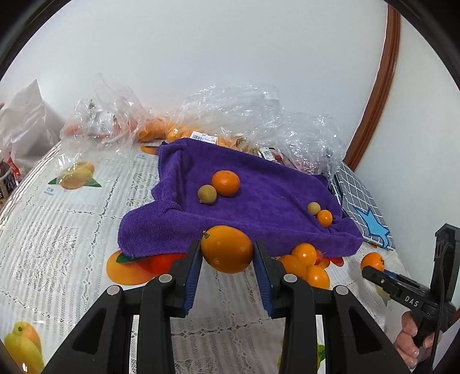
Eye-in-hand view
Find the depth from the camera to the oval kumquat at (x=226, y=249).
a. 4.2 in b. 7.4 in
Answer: a.
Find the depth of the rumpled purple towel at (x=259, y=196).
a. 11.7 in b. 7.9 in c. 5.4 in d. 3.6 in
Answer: a.
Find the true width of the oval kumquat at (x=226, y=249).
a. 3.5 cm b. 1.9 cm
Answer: a.
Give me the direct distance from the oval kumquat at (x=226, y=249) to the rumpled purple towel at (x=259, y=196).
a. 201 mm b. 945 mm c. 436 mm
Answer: a.
